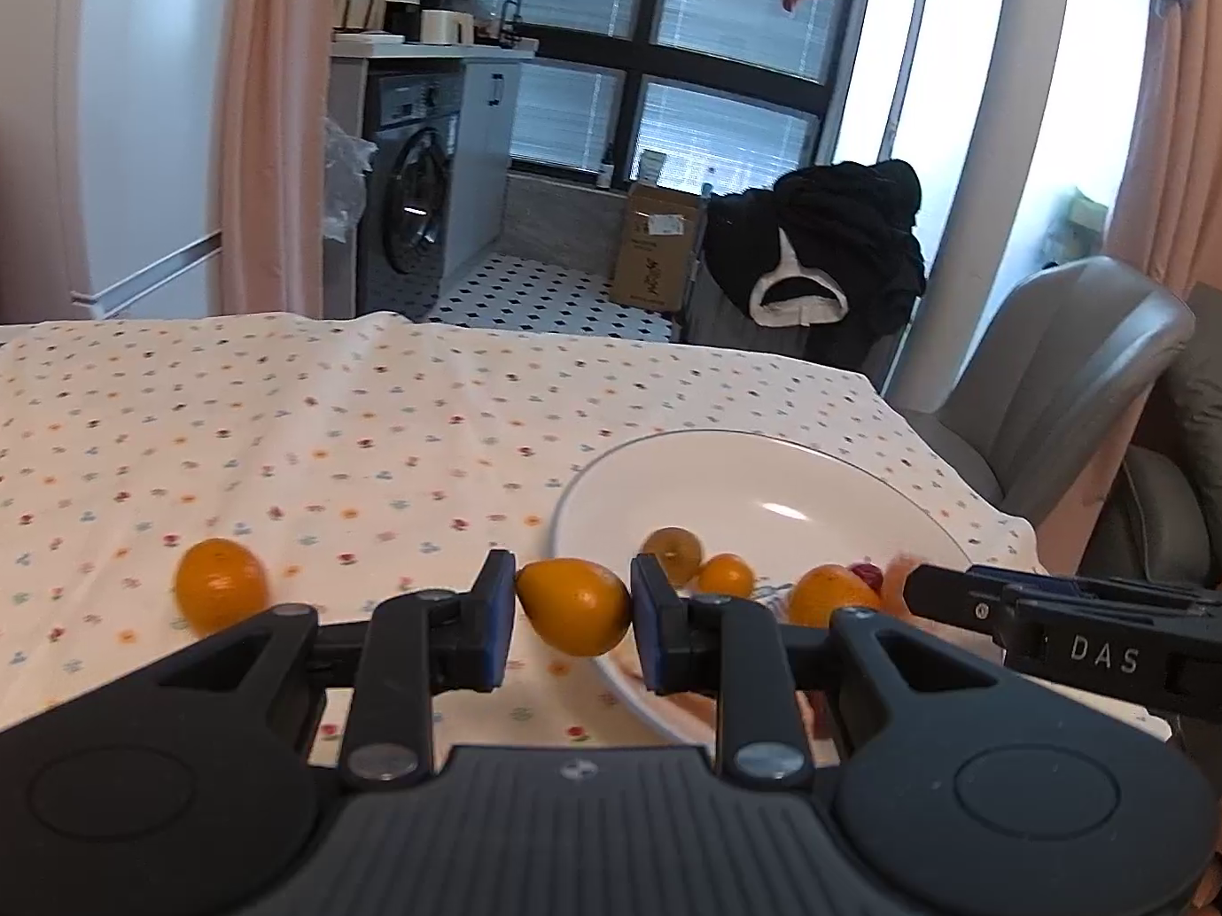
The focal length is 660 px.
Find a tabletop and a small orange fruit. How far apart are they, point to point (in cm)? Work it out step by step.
Tabletop: at (247, 441), depth ~ 32.3 cm
Small orange fruit: at (575, 607), depth ~ 12.9 cm
Gap in the image plane ~ 17.8 cm
Depth gap = 32.3 - 12.9 = 19.4 cm
Total distance = sqrt(gap in the image plane**2 + depth gap**2) = sqrt(17.8**2 + 19.4**2) = 26.3 cm
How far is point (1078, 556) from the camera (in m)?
1.01
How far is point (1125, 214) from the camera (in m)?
0.83
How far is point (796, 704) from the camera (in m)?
0.07
